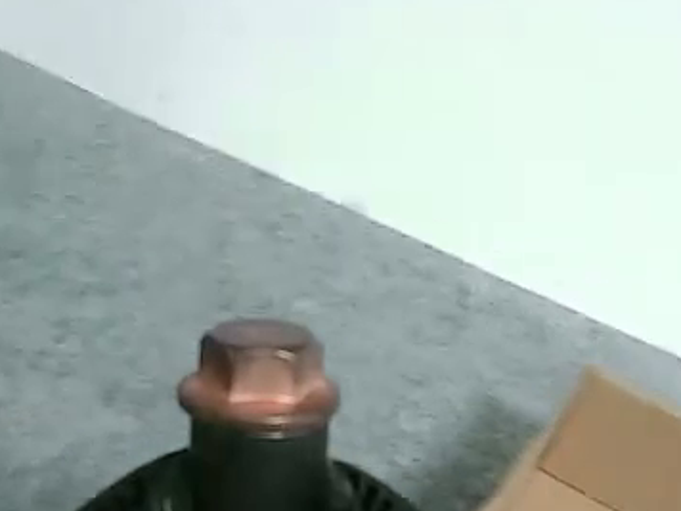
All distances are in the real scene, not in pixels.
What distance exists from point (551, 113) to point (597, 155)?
1.23 inches

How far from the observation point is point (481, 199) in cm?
47.6

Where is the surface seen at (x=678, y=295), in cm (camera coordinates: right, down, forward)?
(17.3, 2.1, 45.1)

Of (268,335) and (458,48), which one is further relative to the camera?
(458,48)

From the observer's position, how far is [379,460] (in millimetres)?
320

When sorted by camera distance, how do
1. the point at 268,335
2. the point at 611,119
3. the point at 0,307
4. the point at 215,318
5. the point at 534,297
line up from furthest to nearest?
the point at 534,297 → the point at 611,119 → the point at 215,318 → the point at 0,307 → the point at 268,335

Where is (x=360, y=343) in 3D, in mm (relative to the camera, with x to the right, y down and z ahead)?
(9, 40, 387)

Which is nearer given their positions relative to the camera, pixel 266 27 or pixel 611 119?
pixel 611 119

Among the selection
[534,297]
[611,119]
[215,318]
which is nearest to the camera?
[215,318]

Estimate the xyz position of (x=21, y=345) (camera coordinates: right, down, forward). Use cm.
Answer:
(-12.1, 3.4, 32.1)

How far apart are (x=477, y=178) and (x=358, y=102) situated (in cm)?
7.8

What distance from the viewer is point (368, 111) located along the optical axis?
48.6cm

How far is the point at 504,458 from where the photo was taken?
34.2 centimetres

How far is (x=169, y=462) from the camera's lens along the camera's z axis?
0.12 metres

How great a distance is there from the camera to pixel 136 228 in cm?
42.3

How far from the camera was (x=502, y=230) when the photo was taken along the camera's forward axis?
0.48 metres

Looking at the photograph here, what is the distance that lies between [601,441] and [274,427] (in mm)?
242

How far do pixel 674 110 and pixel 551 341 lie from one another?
124 mm

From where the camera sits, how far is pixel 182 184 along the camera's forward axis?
477mm

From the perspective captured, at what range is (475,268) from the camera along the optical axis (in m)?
0.48

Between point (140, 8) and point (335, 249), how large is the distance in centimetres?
19.7

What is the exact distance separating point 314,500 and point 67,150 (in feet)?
1.32
